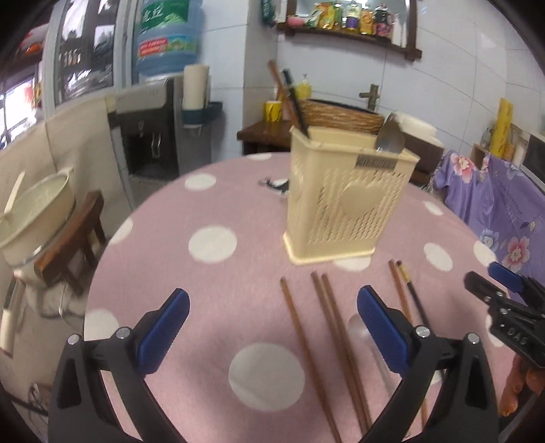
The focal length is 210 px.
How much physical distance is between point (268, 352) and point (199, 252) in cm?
15.9

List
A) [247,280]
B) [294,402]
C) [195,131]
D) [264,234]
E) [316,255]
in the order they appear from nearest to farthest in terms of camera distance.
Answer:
[294,402]
[247,280]
[316,255]
[264,234]
[195,131]

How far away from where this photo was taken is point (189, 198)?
367 mm

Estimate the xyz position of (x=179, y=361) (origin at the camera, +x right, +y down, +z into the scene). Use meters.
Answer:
(-0.090, 0.126, 0.156)

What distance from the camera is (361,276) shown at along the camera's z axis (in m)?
0.25

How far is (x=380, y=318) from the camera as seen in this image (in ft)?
0.26

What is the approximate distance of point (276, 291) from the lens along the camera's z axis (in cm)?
23.1

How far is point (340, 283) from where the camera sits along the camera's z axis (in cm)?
24.3

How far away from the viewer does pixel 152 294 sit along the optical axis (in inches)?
8.24

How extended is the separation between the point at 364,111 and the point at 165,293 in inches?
42.02

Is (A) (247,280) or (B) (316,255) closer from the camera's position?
(A) (247,280)

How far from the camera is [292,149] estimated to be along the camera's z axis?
0.713 feet

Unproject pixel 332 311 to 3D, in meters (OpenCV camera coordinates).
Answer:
(0.065, 0.091, 0.211)

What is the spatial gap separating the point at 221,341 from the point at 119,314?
0.13 m

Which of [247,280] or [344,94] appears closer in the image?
[247,280]

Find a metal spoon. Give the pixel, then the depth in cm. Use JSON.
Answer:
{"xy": [390, 135], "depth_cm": 21.2}

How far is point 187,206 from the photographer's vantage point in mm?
348

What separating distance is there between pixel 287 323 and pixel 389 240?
22.4cm
